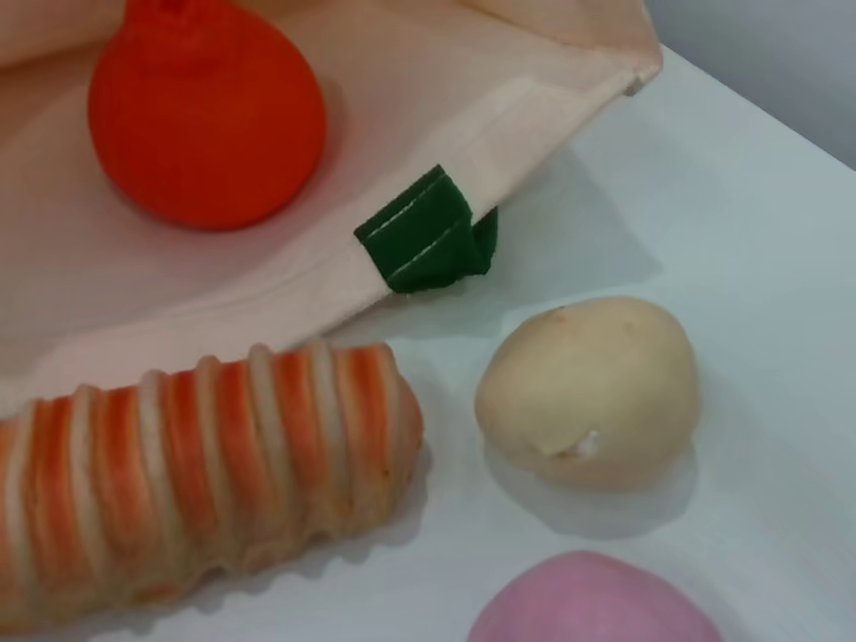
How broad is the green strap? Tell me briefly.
For the green strap, the width is 35 mm.
